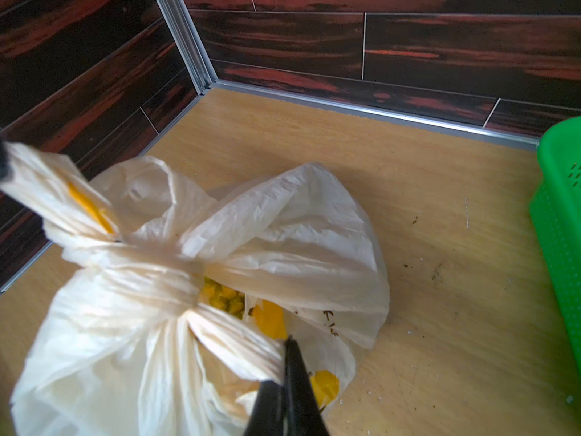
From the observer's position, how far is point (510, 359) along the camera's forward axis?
0.268 metres

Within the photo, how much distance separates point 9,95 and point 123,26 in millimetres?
254

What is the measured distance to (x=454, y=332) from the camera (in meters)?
0.287

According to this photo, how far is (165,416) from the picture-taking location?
90 millimetres

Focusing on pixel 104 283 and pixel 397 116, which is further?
pixel 397 116

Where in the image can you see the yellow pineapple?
(223, 298)

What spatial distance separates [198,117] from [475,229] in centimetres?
59.8

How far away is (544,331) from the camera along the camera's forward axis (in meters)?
0.277

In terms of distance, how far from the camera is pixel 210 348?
0.277 ft

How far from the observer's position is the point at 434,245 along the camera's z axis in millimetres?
343

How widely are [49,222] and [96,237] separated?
0.064ft

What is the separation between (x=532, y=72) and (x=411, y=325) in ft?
1.217

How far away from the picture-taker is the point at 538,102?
0.382 meters

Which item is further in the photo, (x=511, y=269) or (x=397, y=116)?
(x=397, y=116)

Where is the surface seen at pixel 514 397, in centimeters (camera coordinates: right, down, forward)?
(21.8, 16.3, 25.2)

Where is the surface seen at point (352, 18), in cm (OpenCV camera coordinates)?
(10.3, -31.7, 41.9)

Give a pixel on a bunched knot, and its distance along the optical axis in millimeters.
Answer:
(159, 259), 93 millimeters

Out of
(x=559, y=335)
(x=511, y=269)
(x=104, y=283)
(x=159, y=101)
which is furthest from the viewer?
(x=159, y=101)

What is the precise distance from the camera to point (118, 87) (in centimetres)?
54.1
